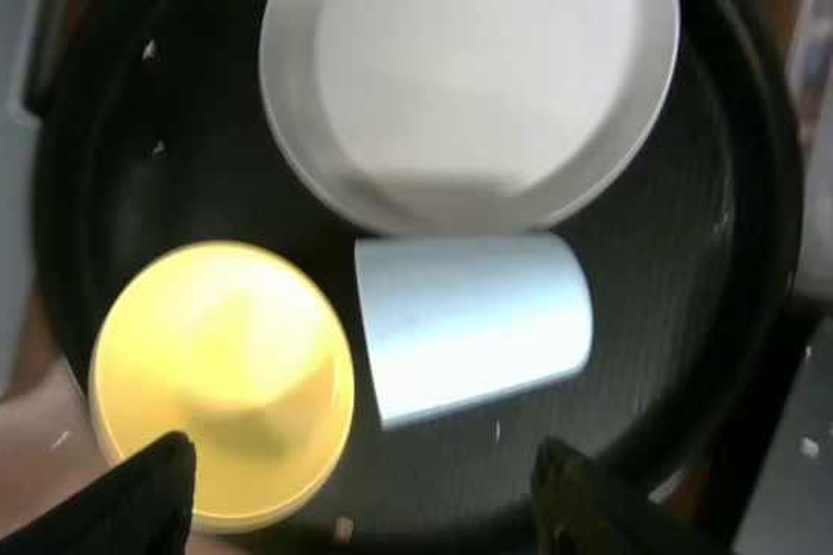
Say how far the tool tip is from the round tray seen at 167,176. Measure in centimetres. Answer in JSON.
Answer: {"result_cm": 22.6}
